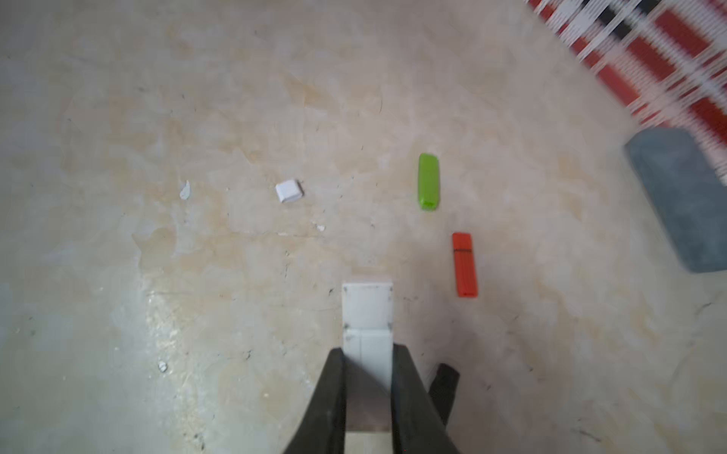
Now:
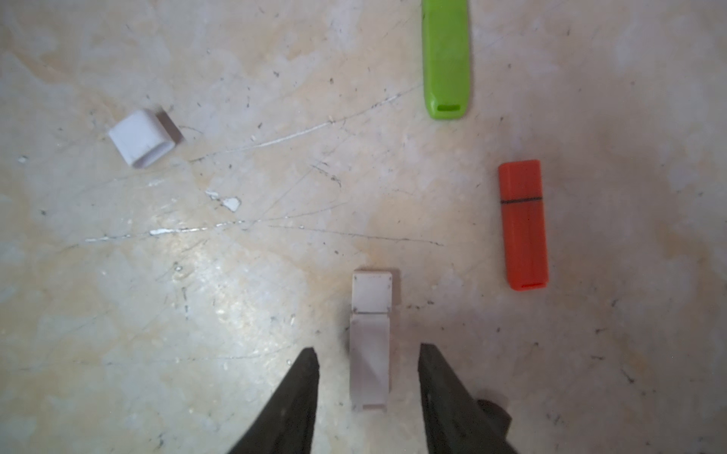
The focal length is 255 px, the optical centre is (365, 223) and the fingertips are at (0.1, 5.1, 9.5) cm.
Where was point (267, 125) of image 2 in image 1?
[345, 196]
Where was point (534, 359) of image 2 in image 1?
[472, 342]
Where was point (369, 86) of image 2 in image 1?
[393, 189]
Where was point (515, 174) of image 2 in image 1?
[460, 238]
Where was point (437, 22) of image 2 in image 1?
[425, 170]
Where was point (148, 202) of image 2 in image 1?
[281, 219]
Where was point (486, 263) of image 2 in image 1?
[446, 280]
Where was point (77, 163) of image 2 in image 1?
[252, 195]
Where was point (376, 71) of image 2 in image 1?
[397, 184]
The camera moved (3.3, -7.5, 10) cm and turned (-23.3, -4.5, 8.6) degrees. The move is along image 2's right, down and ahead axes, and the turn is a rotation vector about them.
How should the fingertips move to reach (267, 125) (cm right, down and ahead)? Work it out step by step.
Match in image 1: (345, 196)
Lens distortion: small
With the camera's turn undone = (345, 196) rotated by (23.3, 4.5, -8.6) degrees = (351, 83)
Disparity in x = 351 - 267 = 84 px
Pixels from centre = 351 - 365 = -14 px
Depth = (focal length * move right - pixels from centre * move ahead) / disparity = (255 * 3.3 - (-14) * 10) / 84 = (841.5 - (-140)) / 84 = 981.5 / 84 = 11.7 cm
Right of the camera ≈ -4.5 cm
Down from the camera ≈ -4.2 cm
From the fingertips = (right, down, depth) - fingertips = (-4.5, -4.2, 11.7) - (0.1, 5.1, 9.5) = (-4.6, -9.3, 2.2) cm
Between the fingers? no
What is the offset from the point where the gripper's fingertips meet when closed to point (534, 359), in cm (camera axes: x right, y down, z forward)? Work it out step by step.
Match in image 1: (472, 342)
Lens distortion: small
With the camera's turn undone = (472, 342) rotated by (23.3, 4.5, -8.6) degrees = (495, 216)
Disparity in y = 216 - 359 = -143 px
Pixels from centre = 216 - 223 = -7 px
Depth = (focal length * move down - pixels from centre * move ahead) / disparity = (255 * (-7.5) - (-7) * 10) / (-143) = (-1912.5 - (-70)) / (-143) = -1842.5 / (-143) = 12.9 cm
Right of the camera ≈ 8.6 cm
Down from the camera ≈ 6.5 cm
From the fingertips = (right, down, depth) - fingertips = (8.6, 6.5, 12.9) - (0.1, 5.1, 9.5) = (8.5, 1.4, 3.4) cm
Between the fingers? no
